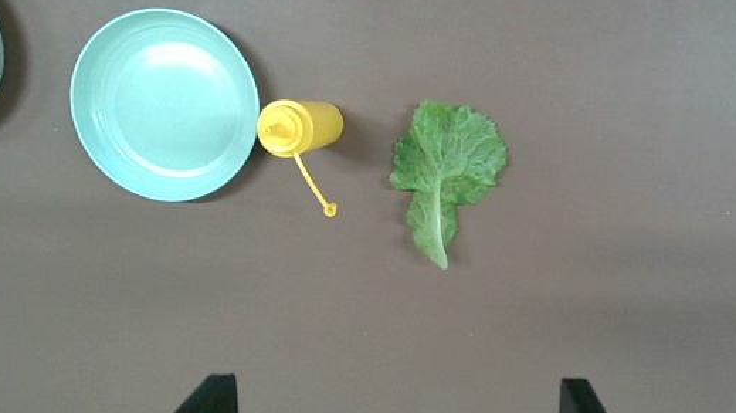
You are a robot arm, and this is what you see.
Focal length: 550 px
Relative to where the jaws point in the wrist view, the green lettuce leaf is 4.7 centimetres up.
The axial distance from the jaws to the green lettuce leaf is 42.3 centimetres.
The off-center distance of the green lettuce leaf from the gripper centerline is 2.6 centimetres to the right.
